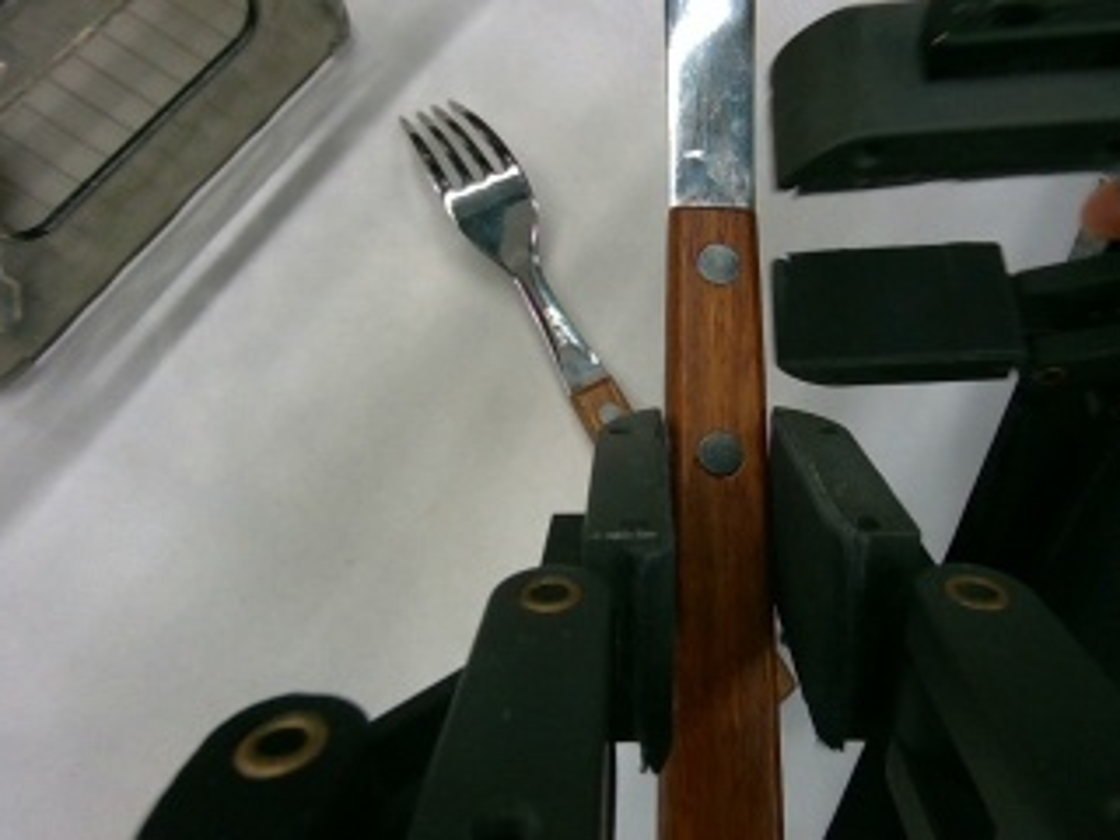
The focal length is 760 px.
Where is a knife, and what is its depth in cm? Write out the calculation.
Pixel: (719, 778)
Opposite edges: (670, 420), (764, 420)
Apparent size = 764 − 670 = 94 px
Actual size ≈ 1.1 cm
Depth = focal length × actual size ÷ apparent size = 760 × 1.1 ÷ 94 = 8.9 cm
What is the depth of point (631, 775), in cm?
19.3
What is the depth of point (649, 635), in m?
0.069
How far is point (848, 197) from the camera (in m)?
0.253
